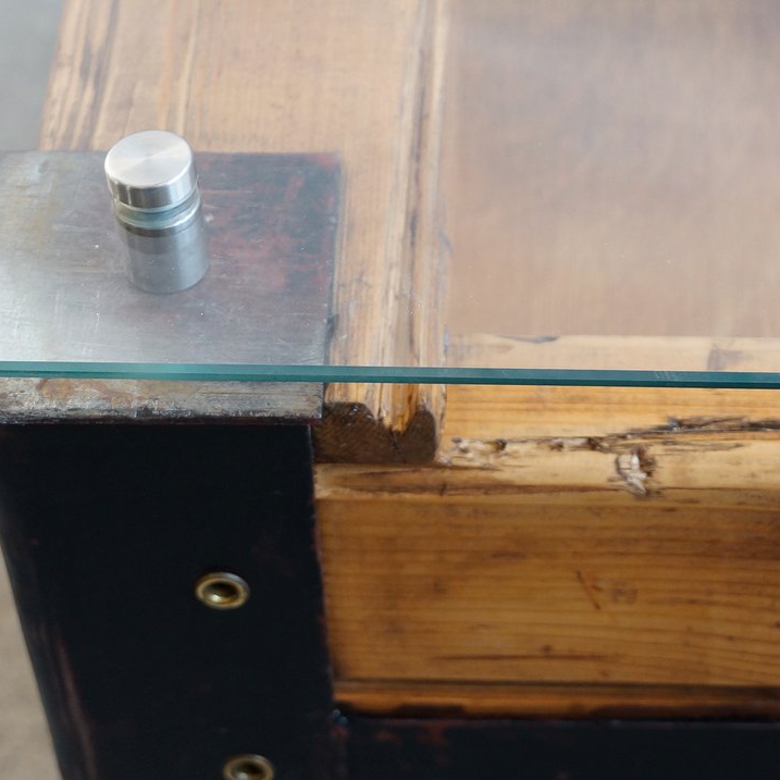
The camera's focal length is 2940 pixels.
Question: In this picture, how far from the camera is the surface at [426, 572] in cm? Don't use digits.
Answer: Seventy-seven centimetres

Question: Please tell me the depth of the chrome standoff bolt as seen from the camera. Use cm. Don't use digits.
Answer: Seventy-one centimetres

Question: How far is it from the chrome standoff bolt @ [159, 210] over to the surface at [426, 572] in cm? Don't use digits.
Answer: Twelve centimetres

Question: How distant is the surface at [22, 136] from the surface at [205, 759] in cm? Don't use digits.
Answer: Eighteen centimetres

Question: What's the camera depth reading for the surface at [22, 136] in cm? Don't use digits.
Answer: Seventy-five centimetres

